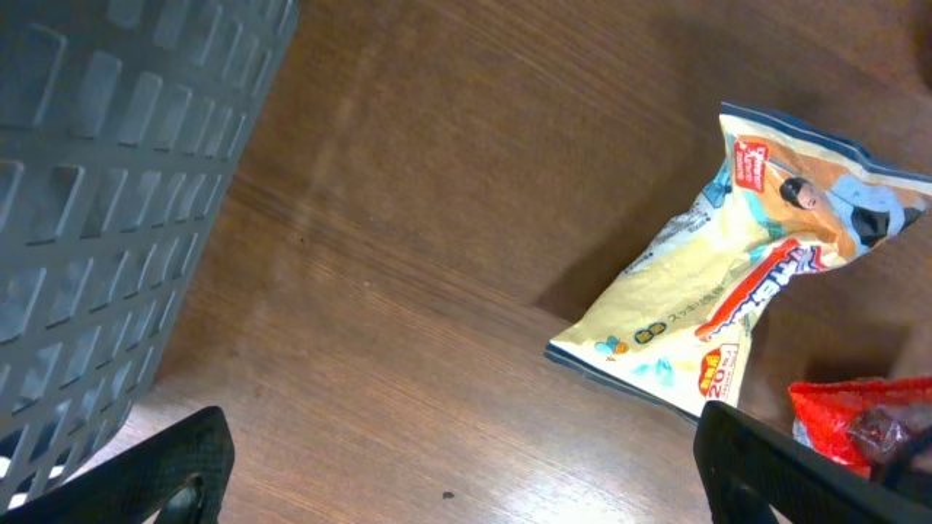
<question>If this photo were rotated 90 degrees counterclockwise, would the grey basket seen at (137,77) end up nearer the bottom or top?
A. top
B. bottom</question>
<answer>B.</answer>
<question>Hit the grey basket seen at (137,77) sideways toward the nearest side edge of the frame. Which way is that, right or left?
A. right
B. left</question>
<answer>B.</answer>
